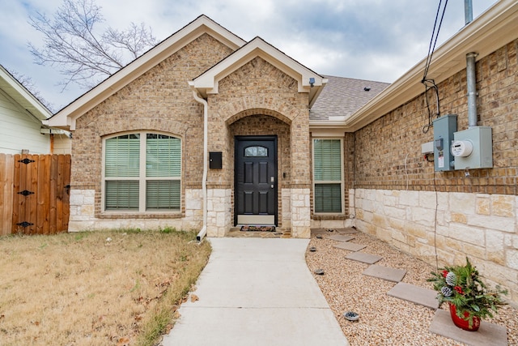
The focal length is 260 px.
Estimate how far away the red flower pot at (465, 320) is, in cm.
224.8
